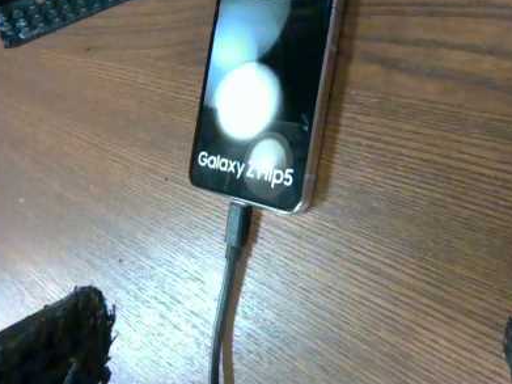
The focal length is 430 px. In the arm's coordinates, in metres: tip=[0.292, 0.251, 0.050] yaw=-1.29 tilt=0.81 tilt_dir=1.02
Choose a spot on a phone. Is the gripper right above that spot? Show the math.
Phone: at (279, 20)
Going straight down, the gripper lands at: (416, 280)
Gap right in the image ≈ -0.056 m
Gap up in the image ≈ 0.105 m
Image right, in the arm's axes = (cos(yaw), sin(yaw)) = (cos(-1.29), sin(-1.29)) = (0.277, -0.961)
Image up, in the arm's axes = (-sin(yaw), cos(yaw)) = (0.961, 0.277)
Move = gap right × image right + gap up × image up = -0.056 × (0.277, -0.961) + 0.105 × (0.961, 0.277) = (0.085, 0.083) m
Goal = tip + move = (0.292, 0.251) + (0.085, 0.083) = (0.377, 0.334) m
Distance to move = √(0.085² + 0.083²) = 0.119 m
Lined up (within 0.02 m)? 0.119 ≥ 0.02, so no
